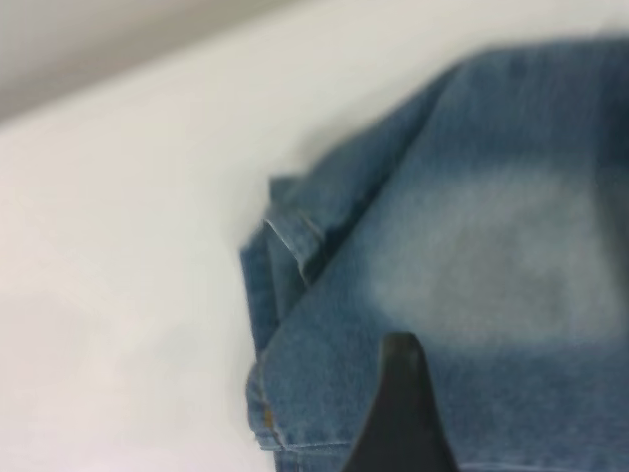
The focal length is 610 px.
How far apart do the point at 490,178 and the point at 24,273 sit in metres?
0.287

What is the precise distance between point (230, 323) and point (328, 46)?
0.174m

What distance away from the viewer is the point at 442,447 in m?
0.086

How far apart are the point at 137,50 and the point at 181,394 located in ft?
0.697

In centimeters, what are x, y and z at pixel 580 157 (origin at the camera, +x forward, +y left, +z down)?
(33.9, -14.6, -4.3)

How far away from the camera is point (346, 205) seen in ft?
1.150

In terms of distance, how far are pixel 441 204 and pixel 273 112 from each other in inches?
4.40

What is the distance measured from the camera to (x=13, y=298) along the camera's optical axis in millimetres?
387

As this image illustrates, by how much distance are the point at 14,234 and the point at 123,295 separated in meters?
0.078

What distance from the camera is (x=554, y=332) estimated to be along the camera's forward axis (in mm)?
322

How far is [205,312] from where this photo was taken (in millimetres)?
375

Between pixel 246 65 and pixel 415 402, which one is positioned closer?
pixel 415 402

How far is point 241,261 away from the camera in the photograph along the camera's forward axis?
0.368 metres

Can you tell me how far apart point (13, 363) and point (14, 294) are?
0.044 metres

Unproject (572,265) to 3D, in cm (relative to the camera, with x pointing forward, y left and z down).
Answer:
(33.2, -13.9, 1.6)

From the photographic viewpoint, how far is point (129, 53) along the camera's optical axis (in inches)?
14.90

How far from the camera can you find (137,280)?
378 millimetres

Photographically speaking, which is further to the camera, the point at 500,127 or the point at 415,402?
the point at 500,127

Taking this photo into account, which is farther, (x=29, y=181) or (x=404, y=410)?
(x=29, y=181)

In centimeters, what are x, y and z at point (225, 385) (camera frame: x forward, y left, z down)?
(37.6, 5.5, 9.2)

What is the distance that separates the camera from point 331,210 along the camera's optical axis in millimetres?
349
